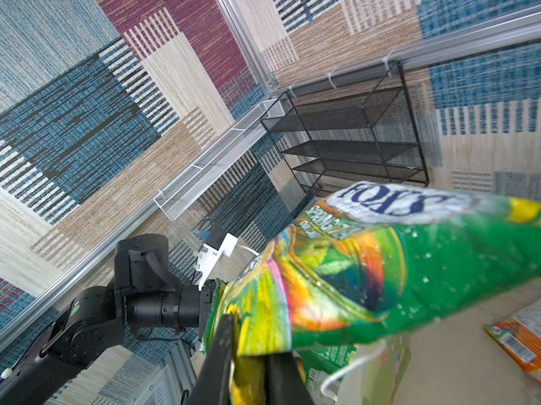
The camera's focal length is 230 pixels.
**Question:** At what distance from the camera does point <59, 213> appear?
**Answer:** 49.1 cm

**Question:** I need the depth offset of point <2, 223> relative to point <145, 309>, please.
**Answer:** 13.3 cm

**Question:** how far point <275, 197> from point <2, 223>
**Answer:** 74.1 cm

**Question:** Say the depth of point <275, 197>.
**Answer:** 87.5 cm

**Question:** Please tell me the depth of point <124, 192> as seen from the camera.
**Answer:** 56.7 cm

